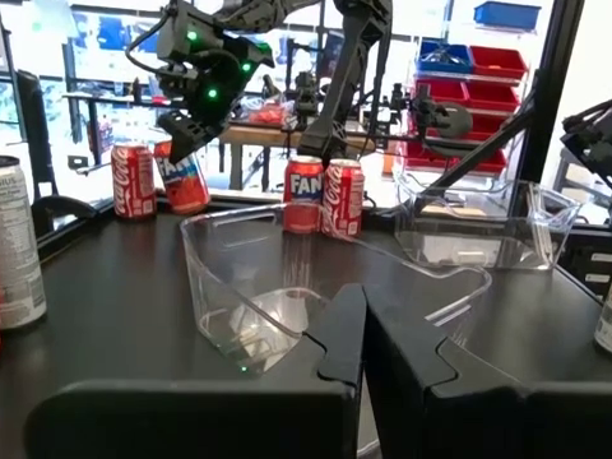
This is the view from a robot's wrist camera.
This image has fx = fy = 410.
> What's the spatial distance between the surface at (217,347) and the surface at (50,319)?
about 18 centimeters
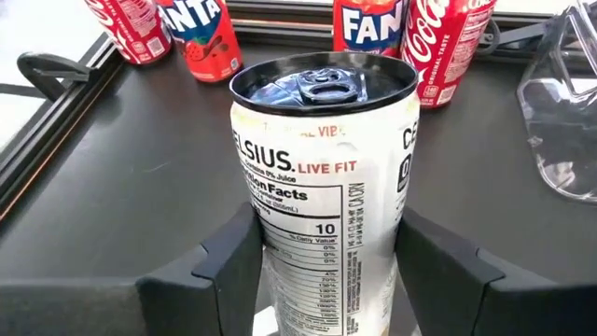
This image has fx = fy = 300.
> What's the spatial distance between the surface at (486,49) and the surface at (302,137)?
about 29 centimeters
